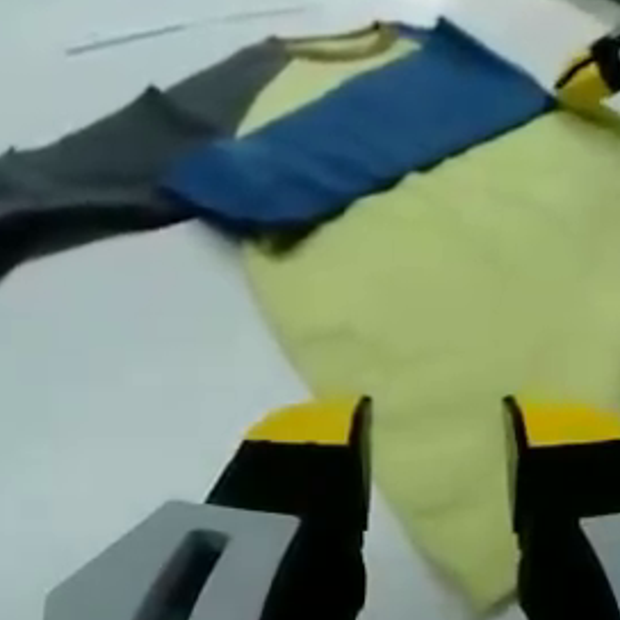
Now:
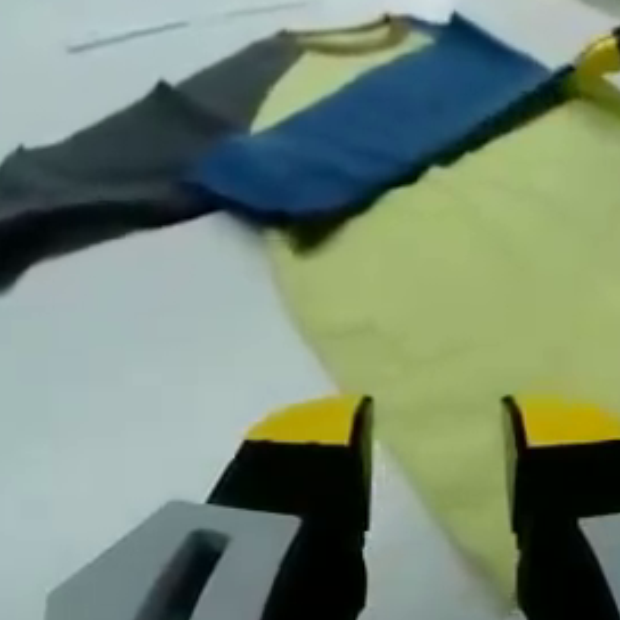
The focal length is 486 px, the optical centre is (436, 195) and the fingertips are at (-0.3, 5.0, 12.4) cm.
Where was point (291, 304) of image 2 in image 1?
[266, 310]
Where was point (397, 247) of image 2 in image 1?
[377, 252]
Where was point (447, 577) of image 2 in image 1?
[421, 583]
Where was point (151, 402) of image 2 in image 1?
[132, 403]
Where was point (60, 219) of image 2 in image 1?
[47, 221]
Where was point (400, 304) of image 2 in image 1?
[376, 309]
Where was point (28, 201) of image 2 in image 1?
[17, 202]
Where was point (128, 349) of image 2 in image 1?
[109, 350]
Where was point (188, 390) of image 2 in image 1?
[166, 393]
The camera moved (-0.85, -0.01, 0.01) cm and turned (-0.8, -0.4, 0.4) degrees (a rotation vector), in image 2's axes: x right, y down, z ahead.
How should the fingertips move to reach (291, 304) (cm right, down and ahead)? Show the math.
Match in image 1: (266, 310)
Lens distortion: too large to triangulate
Depth by eye ~ 20.9 cm
Right of the camera ~ -6.6 cm
Down from the camera ~ 4.9 cm
From the fingertips = (right, down, depth) - fingertips = (-6.6, 4.9, 20.9) - (-0.3, 5.0, 12.4) = (-6.3, -0.1, 8.5) cm
Between the fingers? no
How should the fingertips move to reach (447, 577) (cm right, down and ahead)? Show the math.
Match in image 1: (421, 583)
Lens distortion: too large to triangulate
Depth by eye ~ 13.0 cm
Right of the camera ~ 0.4 cm
Down from the camera ~ 13.3 cm
From the fingertips = (right, down, depth) - fingertips = (0.4, 13.3, 13.0) - (-0.3, 5.0, 12.4) = (0.7, 8.3, 0.6) cm
Between the fingers? no
